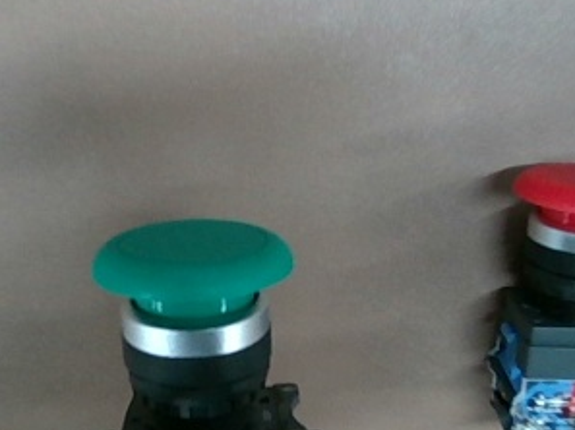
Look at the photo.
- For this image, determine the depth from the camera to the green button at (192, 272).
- approx. 13.8 cm
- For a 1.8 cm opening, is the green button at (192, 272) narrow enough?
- no
